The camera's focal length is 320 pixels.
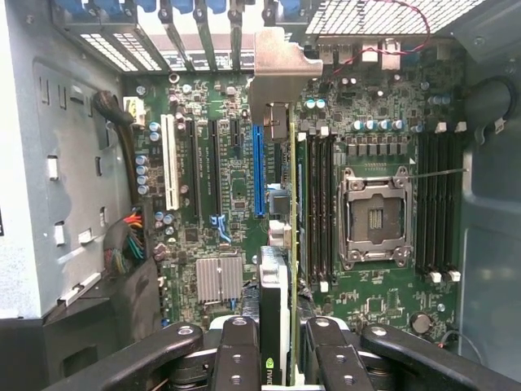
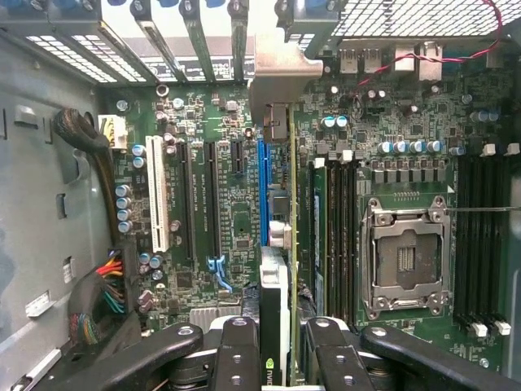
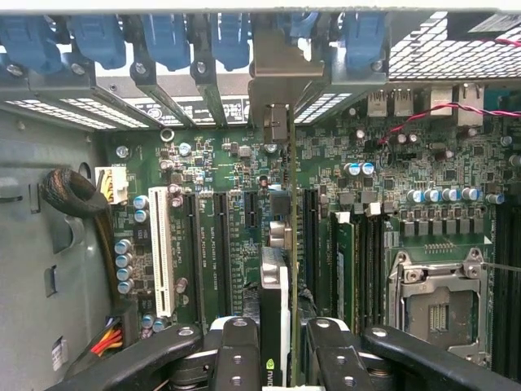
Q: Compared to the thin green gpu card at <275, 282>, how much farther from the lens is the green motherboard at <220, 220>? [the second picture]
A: about 12.6cm
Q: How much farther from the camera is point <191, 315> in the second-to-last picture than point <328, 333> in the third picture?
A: 15.4cm
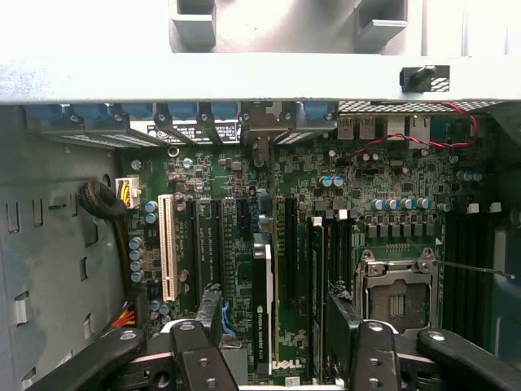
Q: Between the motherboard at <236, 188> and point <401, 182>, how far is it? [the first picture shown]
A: about 16.2cm
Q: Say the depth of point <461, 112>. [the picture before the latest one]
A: about 19.5cm
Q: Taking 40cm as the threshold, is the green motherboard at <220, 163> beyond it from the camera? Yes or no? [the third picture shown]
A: no
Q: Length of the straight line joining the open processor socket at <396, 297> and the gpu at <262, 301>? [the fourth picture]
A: about 14.5cm
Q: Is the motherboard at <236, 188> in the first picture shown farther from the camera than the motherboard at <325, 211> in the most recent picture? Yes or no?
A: yes
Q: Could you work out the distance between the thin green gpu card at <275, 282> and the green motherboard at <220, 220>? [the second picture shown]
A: about 13.2cm
